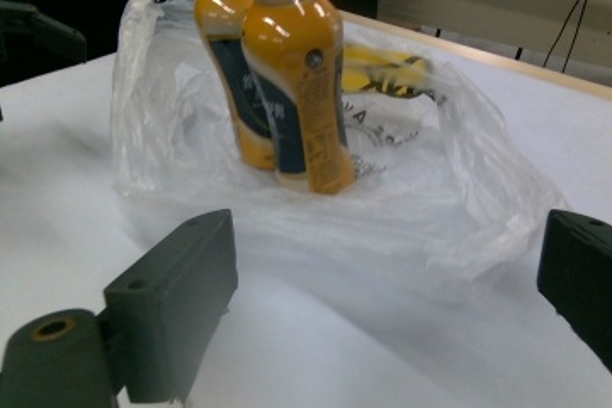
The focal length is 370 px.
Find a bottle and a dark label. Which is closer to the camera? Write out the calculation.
Bottle: pixel (291, 36), depth ≈ 19.3 cm
Dark label: pixel (225, 46), depth ≈ 23.8 cm
Depths: 19.3 < 23.8
Answer: bottle
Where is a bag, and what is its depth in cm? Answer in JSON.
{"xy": [437, 216], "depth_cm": 26.2}
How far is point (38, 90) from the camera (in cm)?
44.3
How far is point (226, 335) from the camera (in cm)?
20.8
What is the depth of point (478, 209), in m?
0.252
